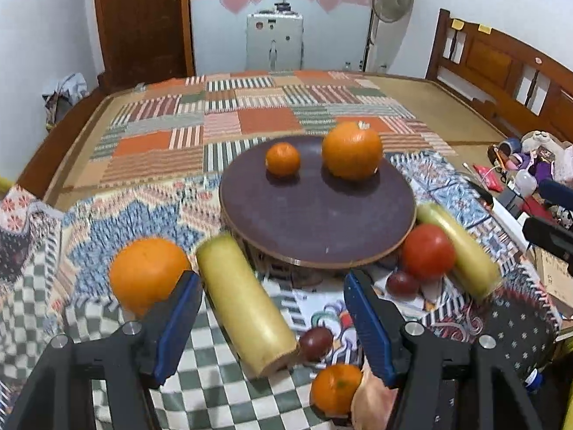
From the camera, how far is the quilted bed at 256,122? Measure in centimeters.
79.0 cm

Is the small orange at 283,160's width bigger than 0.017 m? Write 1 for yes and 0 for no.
1

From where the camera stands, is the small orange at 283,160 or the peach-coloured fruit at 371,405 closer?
the peach-coloured fruit

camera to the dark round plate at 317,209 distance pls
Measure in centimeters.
25.8 cm

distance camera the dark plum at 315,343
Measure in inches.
6.1 in

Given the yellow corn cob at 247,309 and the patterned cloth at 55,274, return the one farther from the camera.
the patterned cloth

